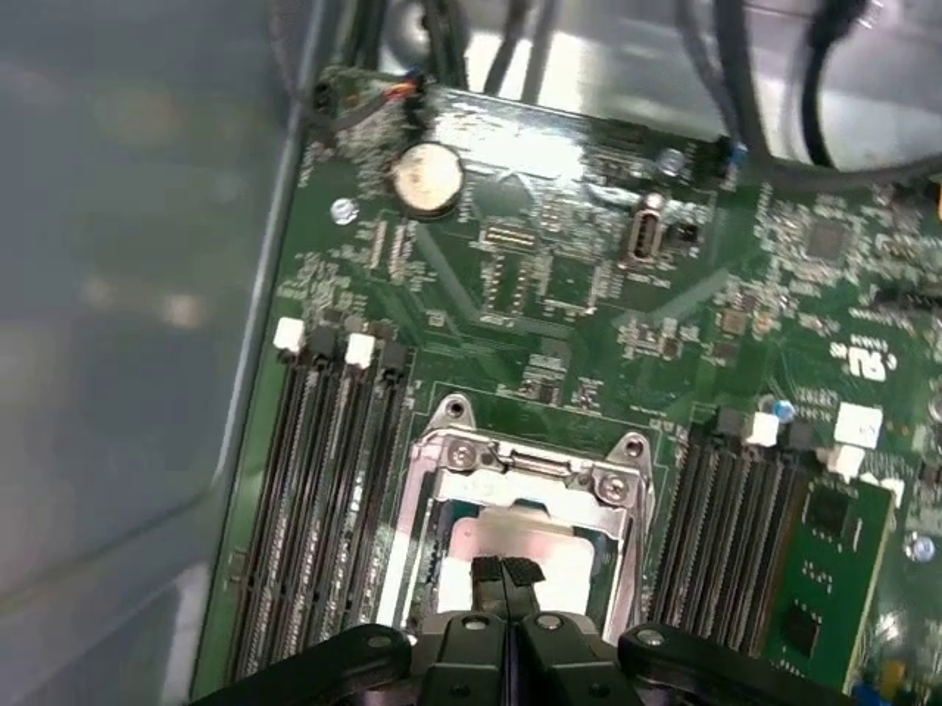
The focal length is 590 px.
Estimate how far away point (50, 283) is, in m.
0.092
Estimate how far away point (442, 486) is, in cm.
17.4
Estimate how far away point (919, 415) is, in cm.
17.7
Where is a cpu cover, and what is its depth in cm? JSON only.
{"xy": [443, 474], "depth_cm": 17.5}
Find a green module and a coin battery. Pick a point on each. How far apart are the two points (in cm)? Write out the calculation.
Green module: at (824, 565), depth ≈ 15.8 cm
Coin battery: at (424, 177), depth ≈ 17.3 cm
Offset across the image ≈ 15.6 cm
Depth offset = 17.3 - 15.8 = 1.5 cm
Distance = sqrt(offset across the image^2 + depth offset^2) = sqrt(15.6^2 + 1.5^2) = 15.7 cm
